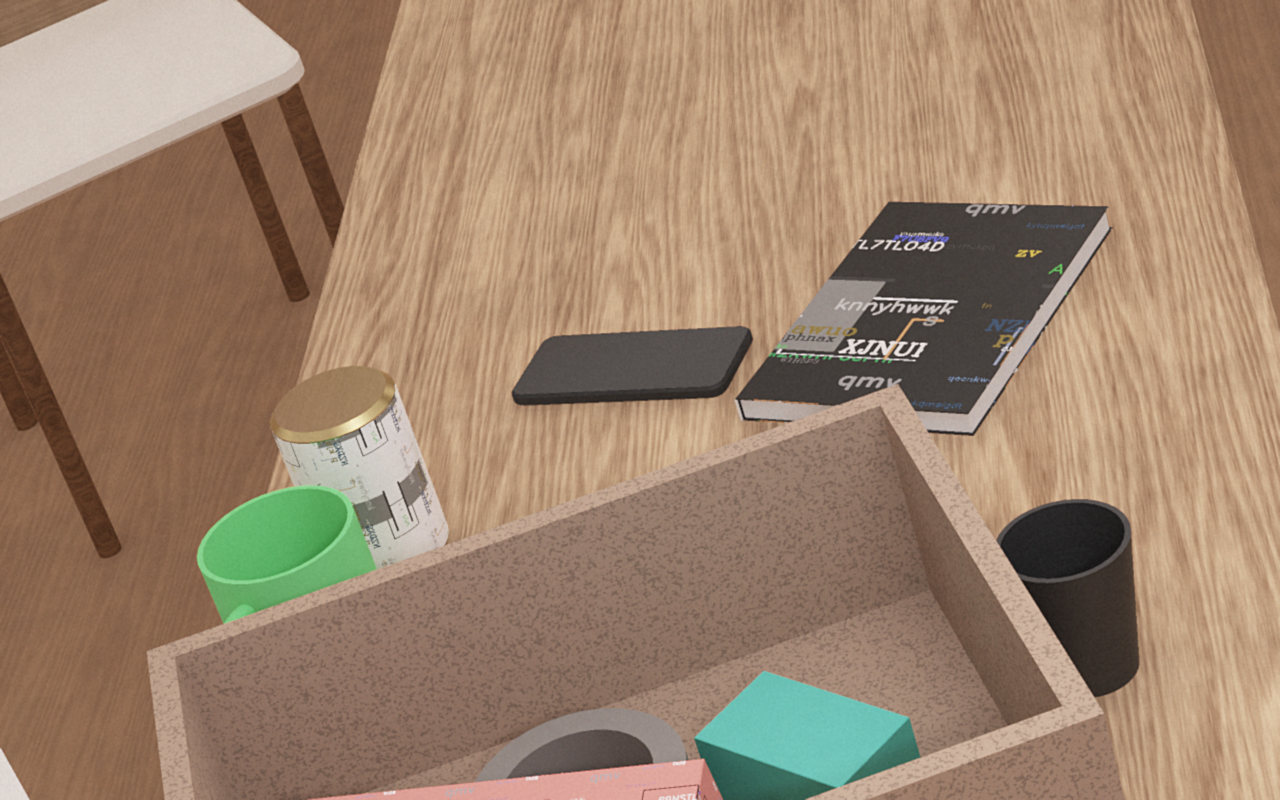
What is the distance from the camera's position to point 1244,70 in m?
3.578

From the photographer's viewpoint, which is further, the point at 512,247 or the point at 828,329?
the point at 512,247

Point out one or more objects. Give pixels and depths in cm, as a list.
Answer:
- book (930, 311): 173.5 cm
- phone (633, 366): 179.0 cm

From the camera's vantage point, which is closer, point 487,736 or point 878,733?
point 878,733

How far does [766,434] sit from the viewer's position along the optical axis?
4.832ft

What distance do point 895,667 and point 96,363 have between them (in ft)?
7.944

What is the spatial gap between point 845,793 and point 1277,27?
2605 mm

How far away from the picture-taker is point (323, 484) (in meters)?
1.634

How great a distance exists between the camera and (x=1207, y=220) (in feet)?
5.803

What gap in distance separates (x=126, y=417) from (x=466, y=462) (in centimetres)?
191.3

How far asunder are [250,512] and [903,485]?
366 millimetres

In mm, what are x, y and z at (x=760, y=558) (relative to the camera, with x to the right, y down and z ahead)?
(62, 81, 1494)

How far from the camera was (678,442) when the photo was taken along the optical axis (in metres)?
1.719

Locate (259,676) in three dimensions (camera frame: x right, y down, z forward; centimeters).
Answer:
(-19.0, 13.8, 146.3)

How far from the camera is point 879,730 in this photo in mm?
1373

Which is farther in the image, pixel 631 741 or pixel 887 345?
pixel 887 345

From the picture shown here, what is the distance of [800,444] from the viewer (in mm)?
1467

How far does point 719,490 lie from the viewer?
1470 millimetres
